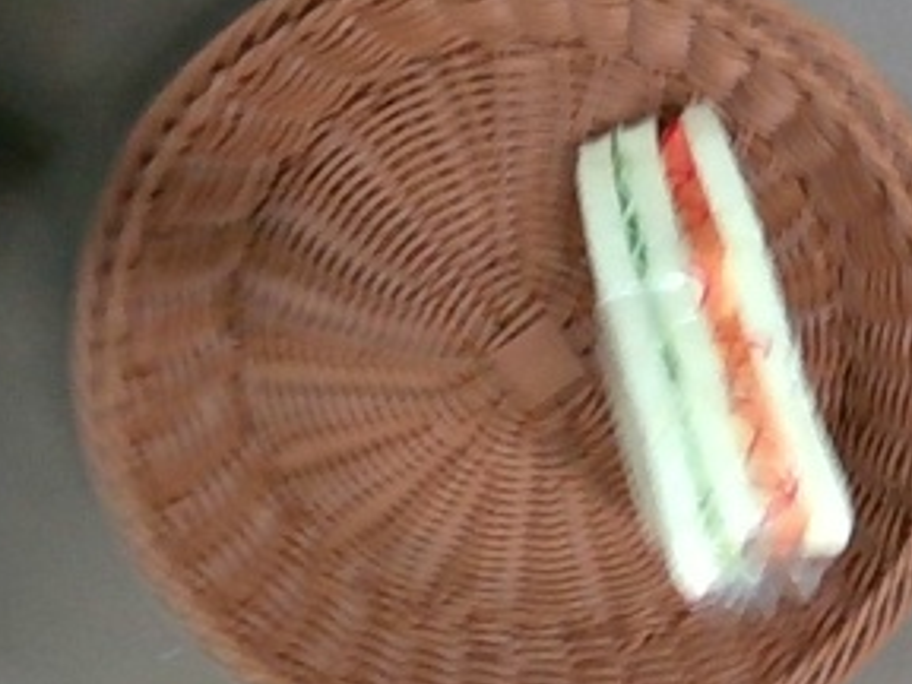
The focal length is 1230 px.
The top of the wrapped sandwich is 13 centimetres above the table.
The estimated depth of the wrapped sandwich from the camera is 33 centimetres.
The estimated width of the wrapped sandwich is 6 centimetres.
